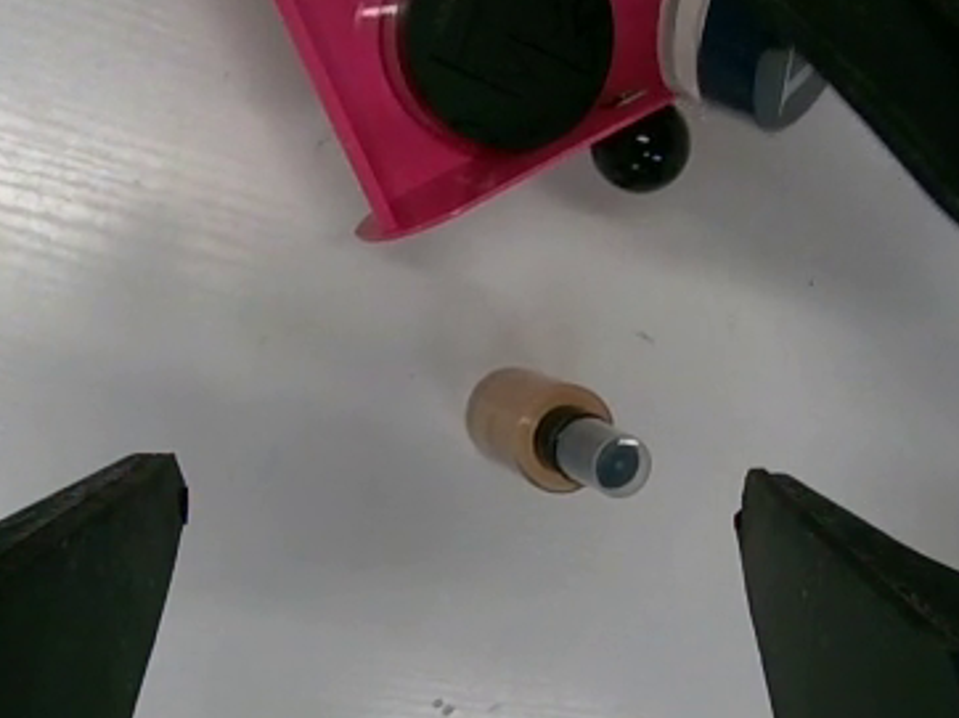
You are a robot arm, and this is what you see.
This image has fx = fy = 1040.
Only counting the approach direction, the round black knob at (639, 160) is forward of the fingertip plane by 0.16 metres.
Laterally, the round black knob at (639, 160) lies away from the gripper tips by 0.05 metres to the right.
